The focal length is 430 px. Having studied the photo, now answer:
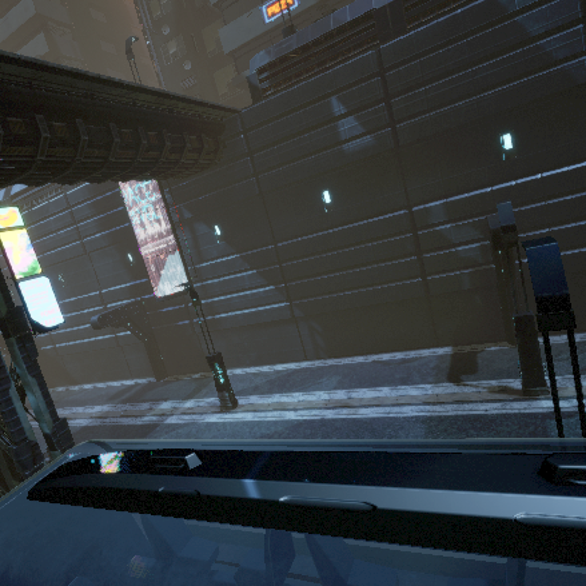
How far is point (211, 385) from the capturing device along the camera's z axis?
21146 mm

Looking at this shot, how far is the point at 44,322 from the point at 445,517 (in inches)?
416

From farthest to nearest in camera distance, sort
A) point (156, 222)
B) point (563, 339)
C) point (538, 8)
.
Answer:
point (156, 222), point (563, 339), point (538, 8)

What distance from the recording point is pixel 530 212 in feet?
54.2

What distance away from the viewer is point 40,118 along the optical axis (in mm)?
10527

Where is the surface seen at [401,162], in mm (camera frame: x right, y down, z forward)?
(4098, -5089, 17894)

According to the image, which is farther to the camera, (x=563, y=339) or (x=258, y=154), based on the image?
(x=258, y=154)

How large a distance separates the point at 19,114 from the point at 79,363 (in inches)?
826

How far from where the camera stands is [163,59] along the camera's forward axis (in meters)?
31.7

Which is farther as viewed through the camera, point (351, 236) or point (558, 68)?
point (351, 236)

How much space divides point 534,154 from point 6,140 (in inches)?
651

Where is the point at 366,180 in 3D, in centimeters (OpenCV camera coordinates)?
(284, -451, 1829)

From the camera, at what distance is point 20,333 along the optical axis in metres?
9.37

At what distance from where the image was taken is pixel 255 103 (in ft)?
63.1

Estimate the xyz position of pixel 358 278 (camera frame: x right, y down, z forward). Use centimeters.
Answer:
(269, -57, 1917)

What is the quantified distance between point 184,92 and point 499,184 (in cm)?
2410

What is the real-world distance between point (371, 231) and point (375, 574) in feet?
51.5

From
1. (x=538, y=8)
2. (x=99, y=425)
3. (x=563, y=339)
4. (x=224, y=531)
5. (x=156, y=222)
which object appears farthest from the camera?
(x=156, y=222)

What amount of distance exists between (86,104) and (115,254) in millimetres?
13126

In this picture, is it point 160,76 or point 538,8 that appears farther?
point 160,76

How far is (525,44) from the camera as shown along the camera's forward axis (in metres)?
15.6

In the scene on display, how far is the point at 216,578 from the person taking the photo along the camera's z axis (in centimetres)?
449

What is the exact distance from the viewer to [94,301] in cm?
2511
